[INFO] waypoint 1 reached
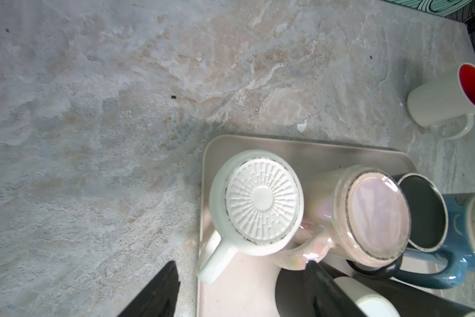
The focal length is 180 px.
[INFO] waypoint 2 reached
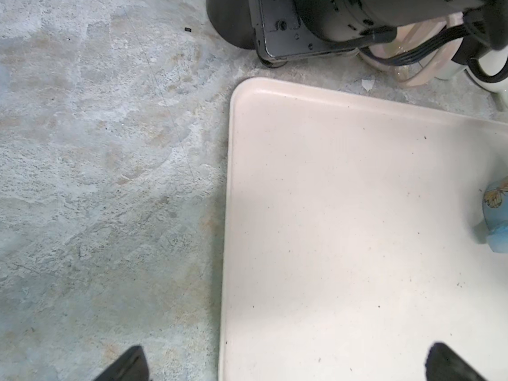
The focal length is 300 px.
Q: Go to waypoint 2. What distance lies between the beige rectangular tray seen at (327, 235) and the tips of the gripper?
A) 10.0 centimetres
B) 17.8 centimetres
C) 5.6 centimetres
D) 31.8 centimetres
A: B
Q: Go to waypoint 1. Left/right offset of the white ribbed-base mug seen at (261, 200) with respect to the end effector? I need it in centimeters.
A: Right: 1.9 centimetres.
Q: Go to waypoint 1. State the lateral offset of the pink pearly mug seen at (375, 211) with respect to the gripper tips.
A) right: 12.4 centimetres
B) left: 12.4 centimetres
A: A
